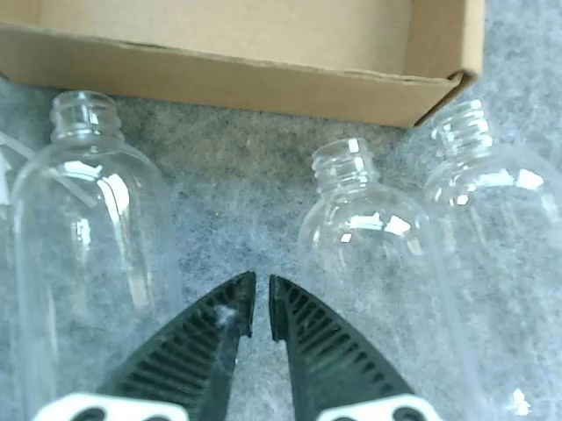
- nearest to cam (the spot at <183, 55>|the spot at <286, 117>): spot at <183, 55>
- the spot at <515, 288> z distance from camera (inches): 5.6
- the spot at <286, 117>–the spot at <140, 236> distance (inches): 2.6
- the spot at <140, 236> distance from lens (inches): 5.4
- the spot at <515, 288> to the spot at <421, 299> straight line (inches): 1.4
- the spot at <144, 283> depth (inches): 5.3
